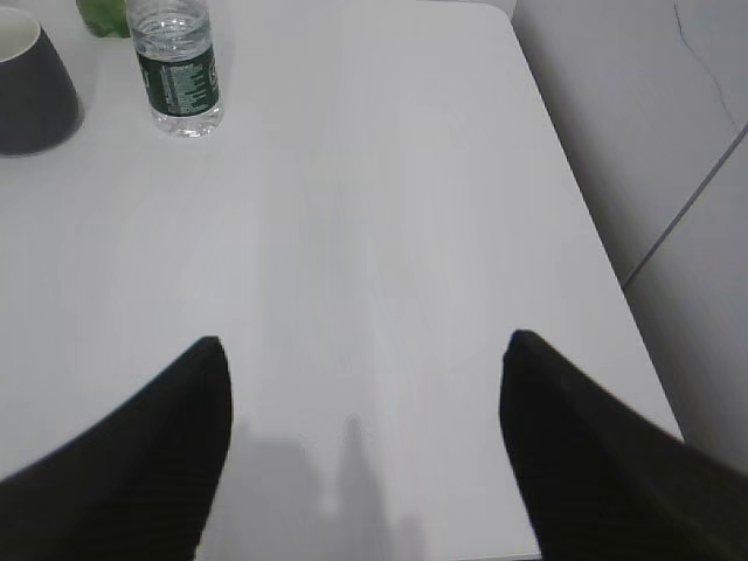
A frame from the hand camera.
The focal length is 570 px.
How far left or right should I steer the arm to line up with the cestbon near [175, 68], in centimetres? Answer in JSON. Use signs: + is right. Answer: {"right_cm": -13.4}
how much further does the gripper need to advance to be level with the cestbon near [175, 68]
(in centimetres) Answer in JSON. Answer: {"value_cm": 34.0}
